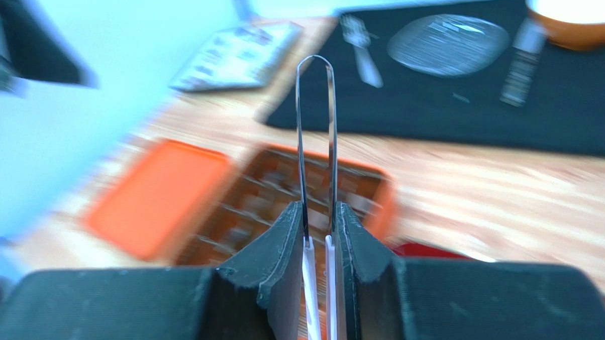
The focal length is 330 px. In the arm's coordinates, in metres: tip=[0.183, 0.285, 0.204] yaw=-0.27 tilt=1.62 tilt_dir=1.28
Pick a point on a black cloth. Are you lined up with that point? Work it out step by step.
Black cloth: pixel (570, 120)
Where the gripper would land if it went straight down: (383, 336)
Gap right in the picture ≈ 0.239 m
Gap up in the picture ≈ 0.201 m
Picture right, in the arm's axes = (cos(yaw), sin(yaw)) = (cos(-0.27), sin(-0.27)) = (0.964, -0.267)
Picture up, in the arm's axes = (-sin(yaw), cos(yaw)) = (0.267, 0.964)
Move = gap right × picture right + gap up × picture up = 0.239 × (0.964, -0.267) + 0.201 × (0.267, 0.964) = (0.284, 0.130) m
Goal = tip + move = (0.183, 0.285) + (0.284, 0.130) = (0.467, 0.415) m
Length of the move = √(0.284² + 0.130²) = 0.312 m
Lined up (within 0.02 m)? 0.312 ≥ 0.02, so no
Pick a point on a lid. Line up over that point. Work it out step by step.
Lid: pixel (141, 213)
Where the gripper would land if it went straight down: (383, 336)
Gap right in the picture ≈ -0.333 m
Gap up in the picture ≈ 0.195 m
Picture right, in the arm's axes = (cos(yaw), sin(yaw)) = (cos(-0.27), sin(-0.27)) = (0.964, -0.267)
Picture up, in the arm's axes = (-sin(yaw), cos(yaw)) = (0.267, 0.964)
Move = gap right × picture right + gap up × picture up = -0.333 × (0.964, -0.267) + 0.195 × (0.267, 0.964) = (-0.269, 0.277) m
Goal = tip + move = (0.183, 0.285) + (-0.269, 0.277) = (-0.086, 0.562) m
Length of the move = √((-0.269)² + 0.277²) = 0.386 m
Already lined up (within 0.02 m)? 0.386 ≥ 0.02, so no
